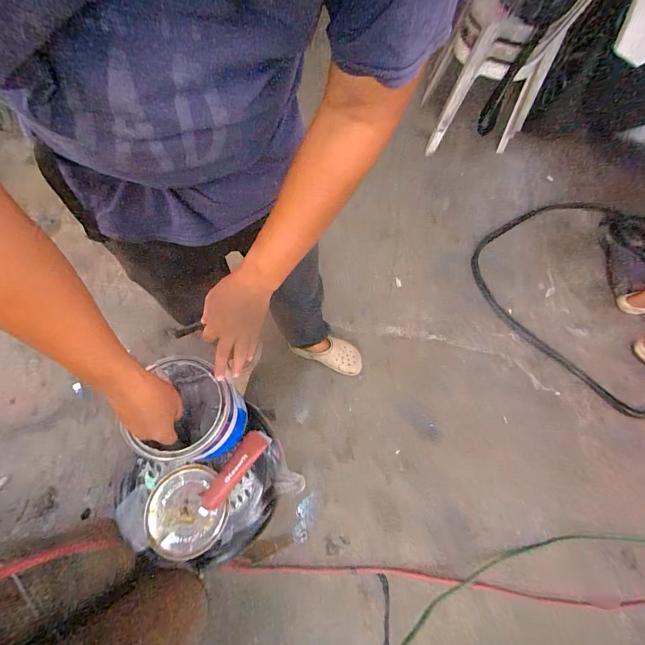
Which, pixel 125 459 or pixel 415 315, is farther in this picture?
pixel 415 315

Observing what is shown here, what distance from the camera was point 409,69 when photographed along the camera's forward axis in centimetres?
25.8

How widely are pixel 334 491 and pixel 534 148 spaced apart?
1919mm

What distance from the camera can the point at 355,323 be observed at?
1.37 metres

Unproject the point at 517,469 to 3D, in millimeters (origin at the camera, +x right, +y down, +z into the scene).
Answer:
(718, 540, 1203)

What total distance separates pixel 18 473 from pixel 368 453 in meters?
1.13

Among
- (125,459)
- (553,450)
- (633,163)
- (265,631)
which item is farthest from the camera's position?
(633,163)

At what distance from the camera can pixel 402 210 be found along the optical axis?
1.61 metres

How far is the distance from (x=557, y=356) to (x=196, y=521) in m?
1.38

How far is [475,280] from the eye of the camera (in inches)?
58.84

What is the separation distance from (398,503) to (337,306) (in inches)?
29.86

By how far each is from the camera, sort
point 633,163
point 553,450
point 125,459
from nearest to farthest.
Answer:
point 125,459 → point 553,450 → point 633,163

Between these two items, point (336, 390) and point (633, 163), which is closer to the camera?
point (336, 390)

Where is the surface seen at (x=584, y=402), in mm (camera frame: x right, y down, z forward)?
(1008, 307, 1259)

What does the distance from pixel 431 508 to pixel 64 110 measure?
4.226 ft

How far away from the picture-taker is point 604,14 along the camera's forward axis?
1473 millimetres

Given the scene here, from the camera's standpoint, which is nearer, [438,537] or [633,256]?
[438,537]

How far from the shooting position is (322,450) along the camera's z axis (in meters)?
1.15

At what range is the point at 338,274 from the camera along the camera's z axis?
4.748ft

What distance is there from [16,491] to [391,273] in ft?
5.05

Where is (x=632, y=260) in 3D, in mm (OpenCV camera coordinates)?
(1477, -294, 1557)

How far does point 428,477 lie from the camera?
45.44 inches

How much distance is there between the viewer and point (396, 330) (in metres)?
1.37
